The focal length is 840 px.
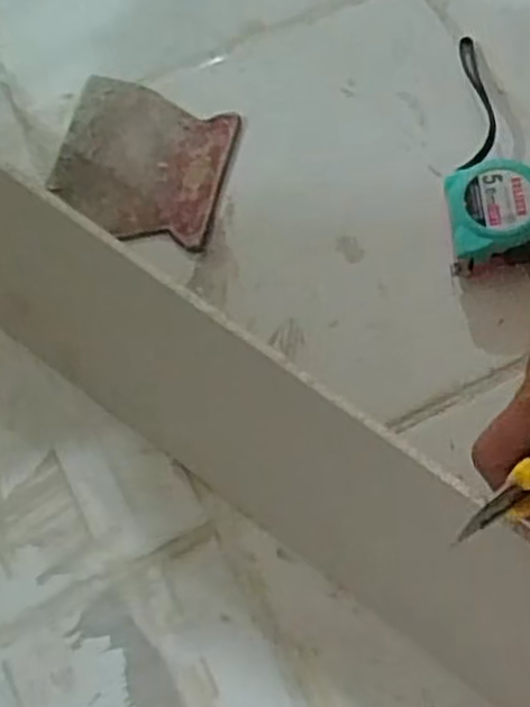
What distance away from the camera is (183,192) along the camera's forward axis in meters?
0.559

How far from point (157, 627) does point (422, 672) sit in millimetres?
142

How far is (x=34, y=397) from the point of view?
51.3 centimetres

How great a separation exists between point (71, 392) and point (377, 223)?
0.217m

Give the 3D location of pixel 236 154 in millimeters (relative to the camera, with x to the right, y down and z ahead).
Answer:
(-16, -133, 567)

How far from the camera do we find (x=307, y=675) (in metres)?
0.439

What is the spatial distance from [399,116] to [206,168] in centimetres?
13.8

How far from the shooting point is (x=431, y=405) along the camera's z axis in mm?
492

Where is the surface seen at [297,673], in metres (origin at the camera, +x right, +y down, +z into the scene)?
(0.019, 0.168, 0.440)

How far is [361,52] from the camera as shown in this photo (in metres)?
0.593

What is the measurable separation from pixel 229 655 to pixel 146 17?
43.7 cm

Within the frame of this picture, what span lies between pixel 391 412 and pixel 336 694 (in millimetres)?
158

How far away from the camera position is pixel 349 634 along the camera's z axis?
44.5cm

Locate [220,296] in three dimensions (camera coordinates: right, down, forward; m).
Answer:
(-0.025, -0.035, 0.528)

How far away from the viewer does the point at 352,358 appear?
0.506 metres

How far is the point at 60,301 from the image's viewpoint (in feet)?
1.627

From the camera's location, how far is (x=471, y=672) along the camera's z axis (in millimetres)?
430
